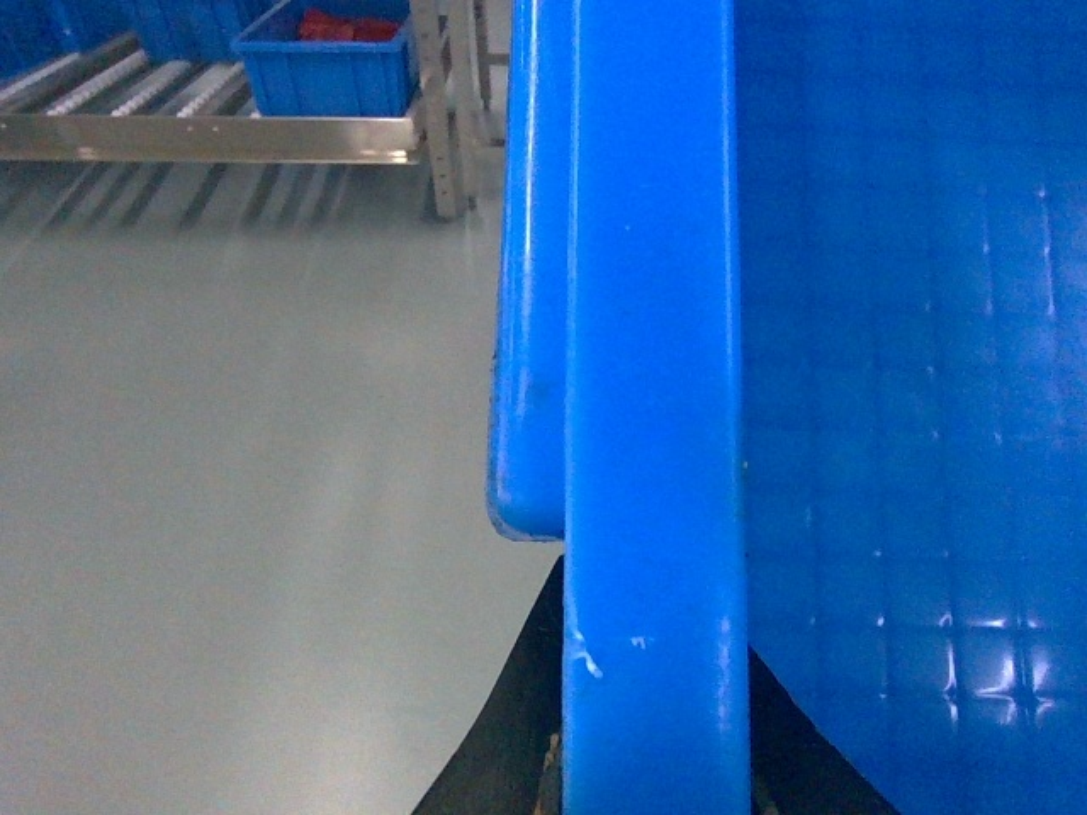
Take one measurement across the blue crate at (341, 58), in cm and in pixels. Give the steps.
Actual size: about 37.9 cm
Opposite edges: (242, 58), (413, 58)
Apparent size = 413 - 242 = 171 px
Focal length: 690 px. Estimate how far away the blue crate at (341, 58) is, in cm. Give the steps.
Distance from the camera = focal length * actual size / apparent size = 690 * 37.9 / 171 = 152.9 cm
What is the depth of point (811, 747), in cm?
6.2
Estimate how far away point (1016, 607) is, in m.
0.211
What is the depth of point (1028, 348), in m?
0.226
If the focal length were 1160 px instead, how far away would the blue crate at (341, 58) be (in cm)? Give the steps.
Distance from the camera = focal length * actual size / apparent size = 1160 * 37.9 / 171 = 257.1 cm
